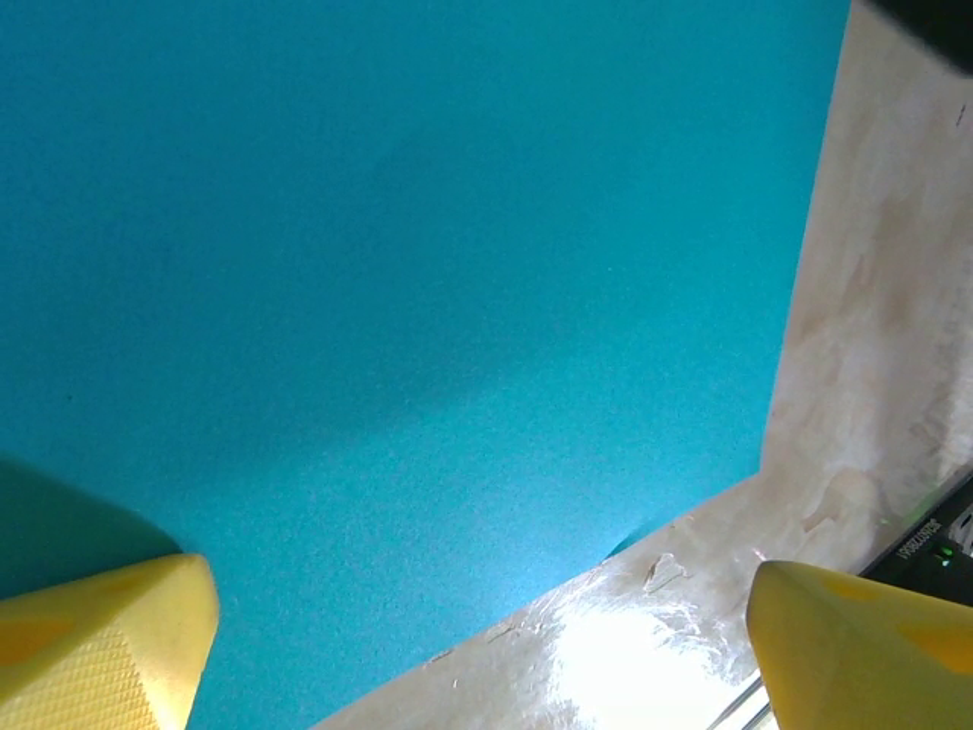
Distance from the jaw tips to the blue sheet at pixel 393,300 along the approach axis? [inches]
0.9 inches.
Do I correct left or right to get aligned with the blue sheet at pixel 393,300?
Left.
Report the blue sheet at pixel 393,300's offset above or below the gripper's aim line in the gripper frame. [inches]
1.5 inches up.
